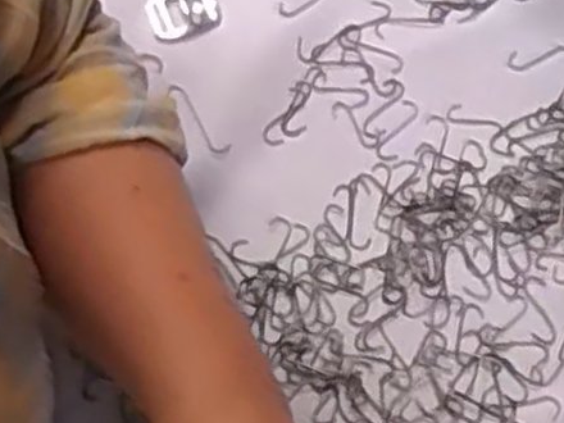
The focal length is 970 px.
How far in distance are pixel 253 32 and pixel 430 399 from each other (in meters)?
0.22

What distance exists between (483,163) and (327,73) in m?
0.10

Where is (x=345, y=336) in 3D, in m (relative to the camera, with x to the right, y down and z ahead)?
(0.033, 0.064, 0.496)

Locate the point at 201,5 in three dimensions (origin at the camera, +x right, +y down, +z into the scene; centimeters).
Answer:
(-4.5, -11.6, 55.3)

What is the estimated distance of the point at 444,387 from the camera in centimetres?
48.7

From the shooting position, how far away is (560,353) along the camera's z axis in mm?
493

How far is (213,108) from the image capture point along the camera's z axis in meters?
0.53

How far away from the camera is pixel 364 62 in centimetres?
54.7

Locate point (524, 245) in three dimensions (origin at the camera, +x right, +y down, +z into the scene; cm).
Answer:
(12.9, 1.8, 51.1)

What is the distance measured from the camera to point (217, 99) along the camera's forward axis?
0.53m

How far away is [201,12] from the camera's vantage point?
0.55 meters

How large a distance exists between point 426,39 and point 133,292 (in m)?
0.29

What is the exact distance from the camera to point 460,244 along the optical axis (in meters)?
0.51

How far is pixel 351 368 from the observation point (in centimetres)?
49.1

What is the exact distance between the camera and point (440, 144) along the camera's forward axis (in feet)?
1.75
